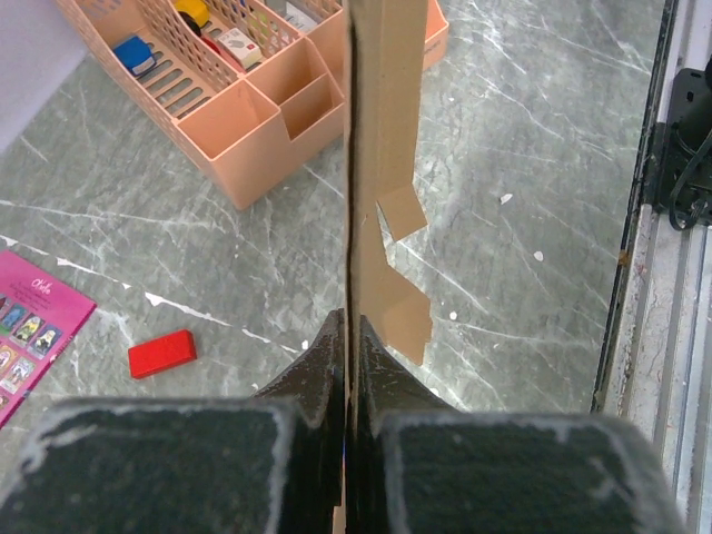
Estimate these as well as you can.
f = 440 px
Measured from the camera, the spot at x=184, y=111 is 53cm away.
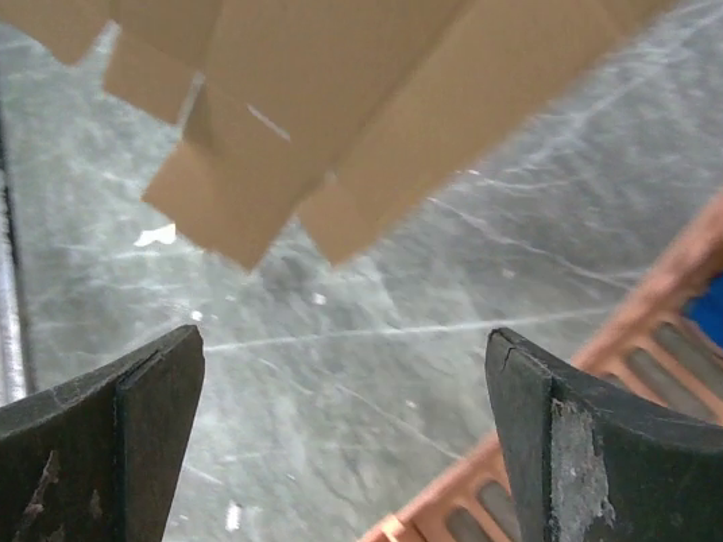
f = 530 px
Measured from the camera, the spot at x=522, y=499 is 12cm away.
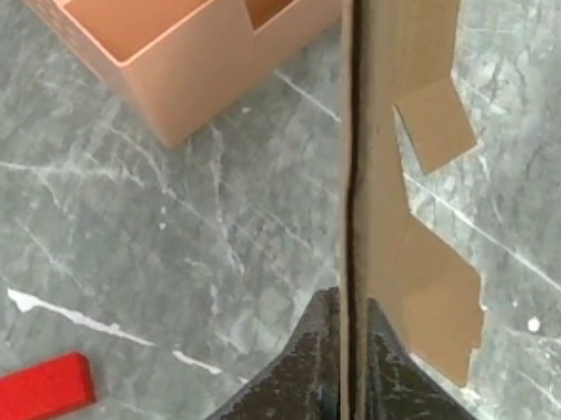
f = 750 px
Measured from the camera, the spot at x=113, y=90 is 52cm away.
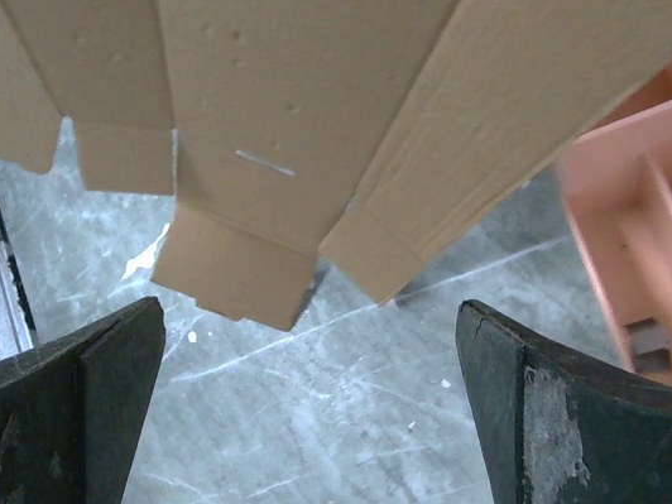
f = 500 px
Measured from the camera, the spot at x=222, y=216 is 27cm away.
